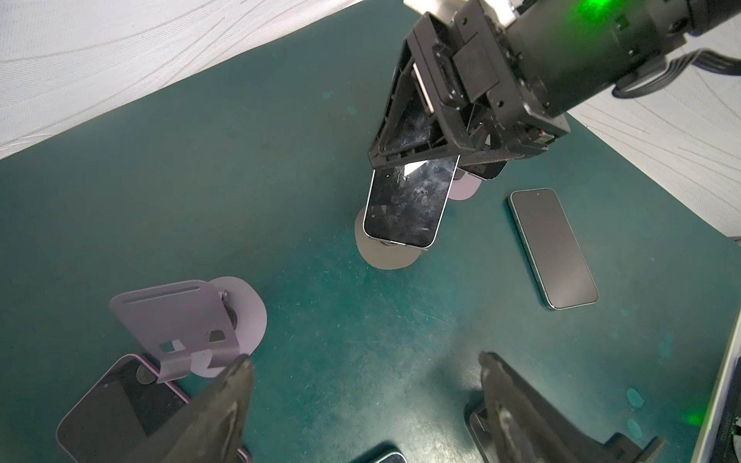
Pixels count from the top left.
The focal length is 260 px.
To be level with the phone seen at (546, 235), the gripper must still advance 9.2 inches.
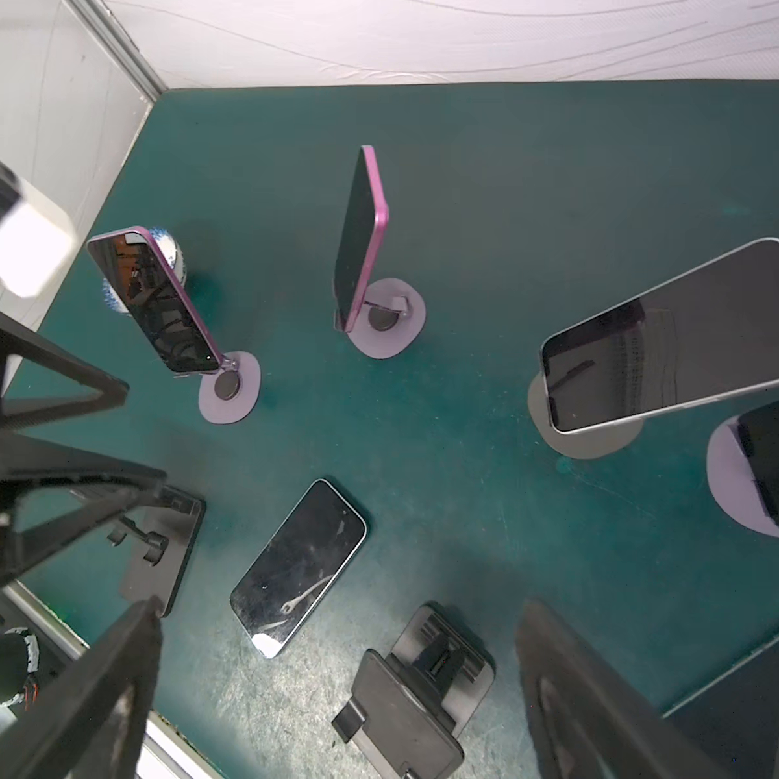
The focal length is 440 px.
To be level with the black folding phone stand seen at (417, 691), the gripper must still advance 3.5 inches.
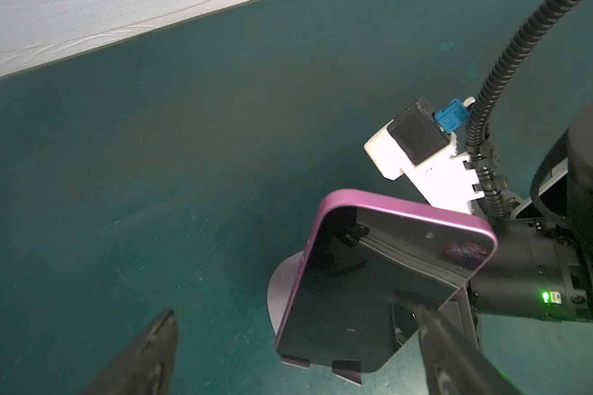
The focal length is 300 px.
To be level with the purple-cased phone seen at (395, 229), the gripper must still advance 1.3 inches.
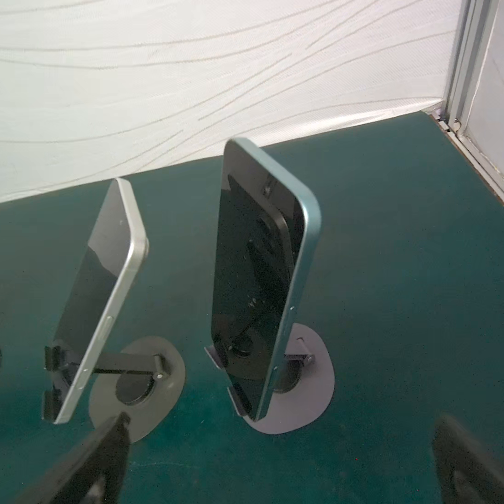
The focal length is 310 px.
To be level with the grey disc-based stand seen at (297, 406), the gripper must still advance 4.3 inches.
